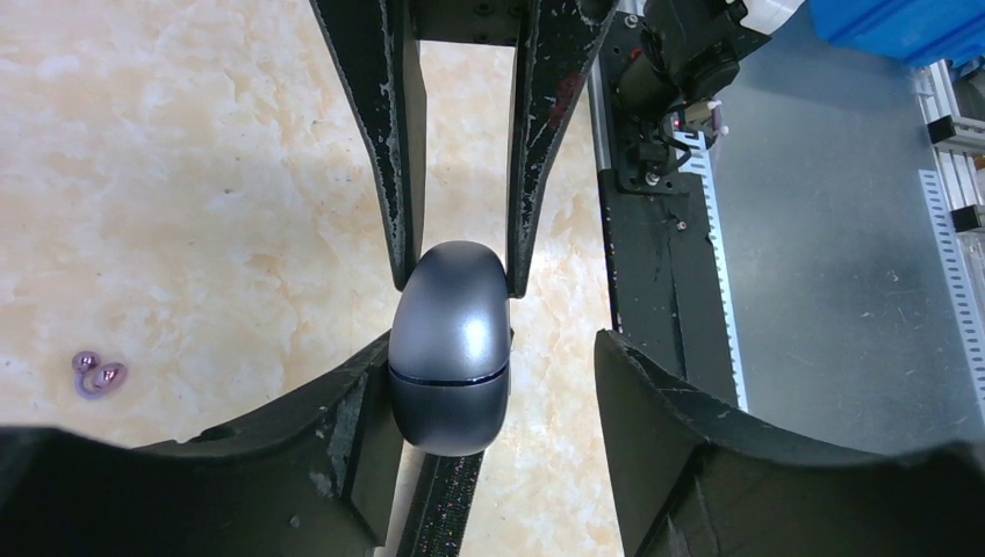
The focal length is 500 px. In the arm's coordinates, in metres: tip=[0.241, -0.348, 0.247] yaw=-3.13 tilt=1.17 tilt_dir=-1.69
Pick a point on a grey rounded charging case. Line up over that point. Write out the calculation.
Grey rounded charging case: pixel (450, 335)
Going straight down, the gripper lands at: (404, 390)
Gap right in the image ≈ -0.024 m (measured parallel to the ground, though from here the point appears right of the landing spot)
Gap up in the image ≈ -0.006 m (measured parallel to the ground, though from here the point appears above the landing spot)
Image right, in the arm's axes = (cos(yaw), sin(yaw)) = (cos(-3.13), sin(-3.13)) = (-1.000, -0.012)
Image up, in the arm's axes = (-sin(yaw), cos(yaw)) = (0.012, -1.000)
Move = gap right · image right + gap up · image up = -0.024 · (-1.000, -0.012) + (-0.006) · (0.012, -1.000) = (0.024, 0.006) m
Target = tip + move = (0.241, -0.348) + (0.024, 0.006) = (0.265, -0.342) m
Length of the move = √(0.024² + 0.006²) = 0.025 m
Already lined up (within 0.02 m)? 0.025 ≥ 0.02, so no
